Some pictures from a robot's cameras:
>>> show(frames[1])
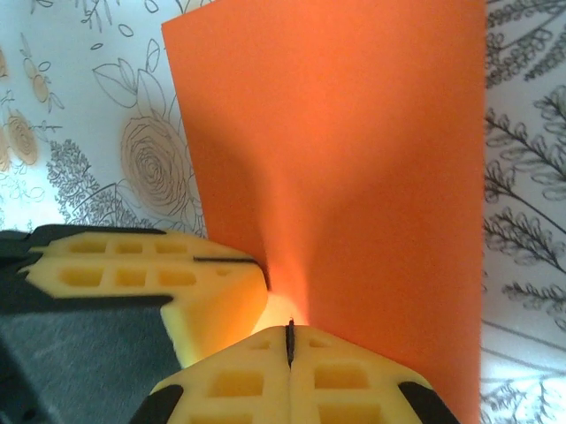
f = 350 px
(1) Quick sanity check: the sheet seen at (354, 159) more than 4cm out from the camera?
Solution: Yes
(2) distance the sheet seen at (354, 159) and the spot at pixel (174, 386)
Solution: approx 6.4cm
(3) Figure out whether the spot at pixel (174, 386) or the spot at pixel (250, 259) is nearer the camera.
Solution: The spot at pixel (174, 386) sits closer.
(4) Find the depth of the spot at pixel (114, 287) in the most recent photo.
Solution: Maybe 8.6cm.
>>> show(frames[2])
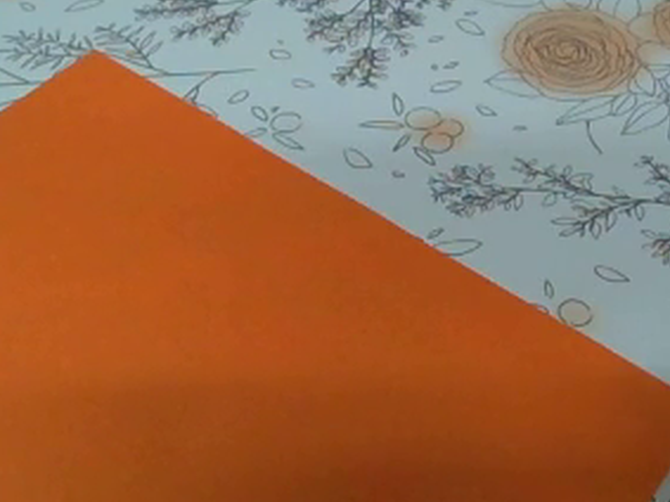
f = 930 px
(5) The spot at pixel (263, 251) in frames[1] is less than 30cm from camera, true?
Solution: Yes
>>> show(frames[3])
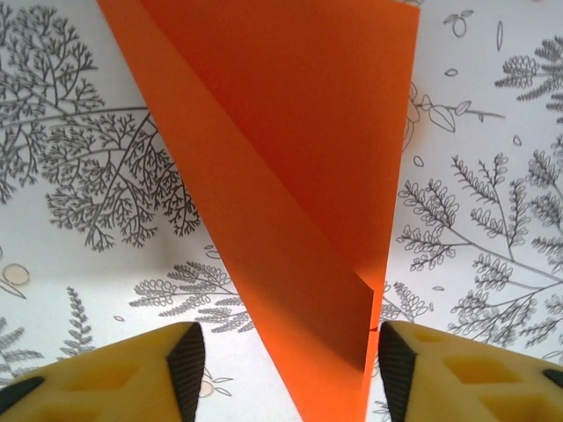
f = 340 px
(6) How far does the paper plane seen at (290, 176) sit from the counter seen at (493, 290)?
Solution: The distance is about 9.6cm.
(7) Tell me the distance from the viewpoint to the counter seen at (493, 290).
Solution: Somewhere near 13.6cm.
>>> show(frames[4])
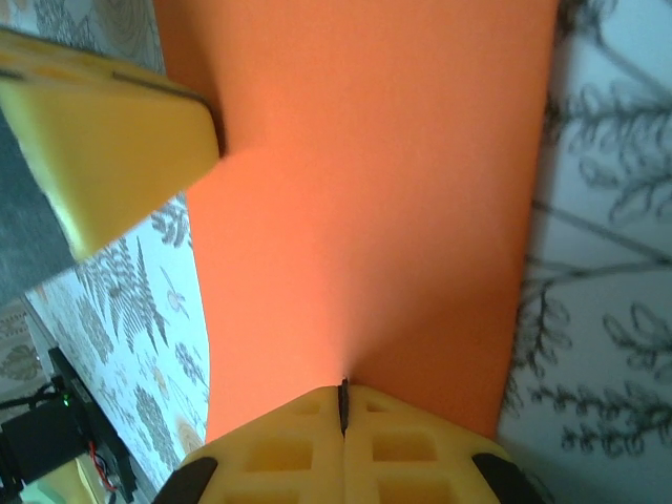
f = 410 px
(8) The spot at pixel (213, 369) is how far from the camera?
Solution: The spot at pixel (213, 369) sits about 14.5cm away.
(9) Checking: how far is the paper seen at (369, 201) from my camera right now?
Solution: The camera is 7.2cm from the paper seen at (369, 201).
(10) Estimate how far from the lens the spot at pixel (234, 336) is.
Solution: That's 12.5cm.
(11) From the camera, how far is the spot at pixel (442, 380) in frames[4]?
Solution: Depth: 7.1cm.
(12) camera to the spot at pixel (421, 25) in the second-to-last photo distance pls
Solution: Somewhere near 10.5cm.
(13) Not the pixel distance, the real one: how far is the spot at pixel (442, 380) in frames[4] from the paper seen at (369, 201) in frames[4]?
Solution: 3.4cm
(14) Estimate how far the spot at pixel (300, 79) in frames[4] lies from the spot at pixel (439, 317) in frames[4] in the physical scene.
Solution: It comes to 4.9cm.
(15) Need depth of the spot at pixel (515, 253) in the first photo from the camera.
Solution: 7.5cm or so.
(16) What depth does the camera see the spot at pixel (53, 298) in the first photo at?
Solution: It's 7.8cm away.
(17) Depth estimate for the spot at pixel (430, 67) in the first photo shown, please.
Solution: Its depth is about 7.2cm.
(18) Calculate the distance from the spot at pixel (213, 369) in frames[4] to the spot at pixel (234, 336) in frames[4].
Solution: Estimated: 2.8cm.
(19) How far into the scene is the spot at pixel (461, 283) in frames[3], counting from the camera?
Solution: It's roughly 13.3cm from the lens.
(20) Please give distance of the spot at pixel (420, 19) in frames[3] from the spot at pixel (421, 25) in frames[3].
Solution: I get 0.2cm.
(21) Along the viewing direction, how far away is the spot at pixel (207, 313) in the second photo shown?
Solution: 21.4cm, roughly.
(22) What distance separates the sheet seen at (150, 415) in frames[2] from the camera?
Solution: The camera is 19.8cm from the sheet seen at (150, 415) in frames[2].
